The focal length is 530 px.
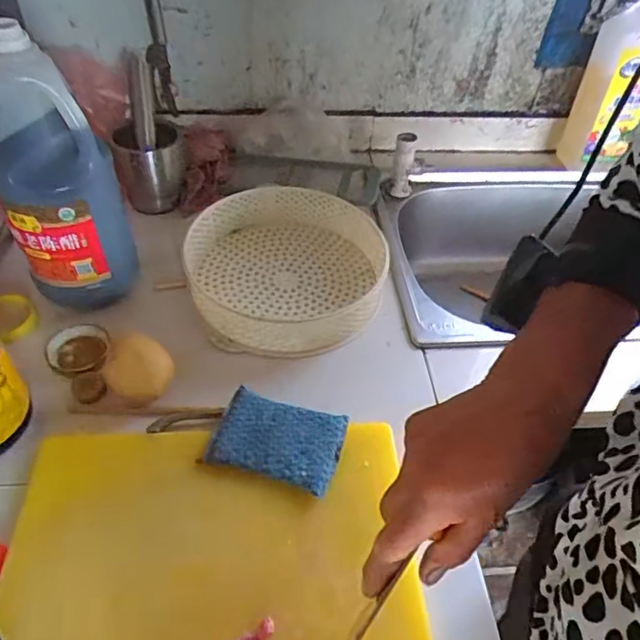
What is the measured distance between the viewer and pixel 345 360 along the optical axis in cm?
61.6

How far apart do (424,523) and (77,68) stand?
0.711m

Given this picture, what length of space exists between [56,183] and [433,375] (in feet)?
1.461

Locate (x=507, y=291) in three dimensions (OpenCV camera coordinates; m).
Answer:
(0.129, -0.020, 0.369)

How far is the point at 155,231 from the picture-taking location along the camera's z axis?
2.570ft

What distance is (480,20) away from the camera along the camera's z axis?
0.812 meters

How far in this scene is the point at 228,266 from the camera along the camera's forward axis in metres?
0.692

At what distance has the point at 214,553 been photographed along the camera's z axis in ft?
1.397

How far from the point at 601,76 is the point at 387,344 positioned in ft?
1.878

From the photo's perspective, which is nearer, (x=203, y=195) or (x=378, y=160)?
(x=203, y=195)

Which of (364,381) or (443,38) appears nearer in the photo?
(364,381)

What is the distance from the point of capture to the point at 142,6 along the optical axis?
2.526 ft

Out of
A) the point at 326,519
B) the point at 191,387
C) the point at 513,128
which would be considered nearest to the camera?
the point at 326,519

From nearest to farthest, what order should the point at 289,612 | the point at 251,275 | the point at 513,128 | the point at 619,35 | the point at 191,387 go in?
the point at 289,612 < the point at 191,387 < the point at 251,275 < the point at 619,35 < the point at 513,128

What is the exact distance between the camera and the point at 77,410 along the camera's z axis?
53.9 centimetres

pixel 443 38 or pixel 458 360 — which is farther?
pixel 443 38

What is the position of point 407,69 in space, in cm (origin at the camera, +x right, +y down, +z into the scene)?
(14.0, -40.3, 85.8)

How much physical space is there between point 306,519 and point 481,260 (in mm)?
682

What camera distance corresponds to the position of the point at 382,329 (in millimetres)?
620

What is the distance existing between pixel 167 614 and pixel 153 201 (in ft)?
1.803

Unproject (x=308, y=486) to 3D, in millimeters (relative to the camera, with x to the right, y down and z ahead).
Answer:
(-10, 145, 465)

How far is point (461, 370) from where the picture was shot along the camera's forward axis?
0.618m

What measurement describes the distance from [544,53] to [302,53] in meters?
0.388
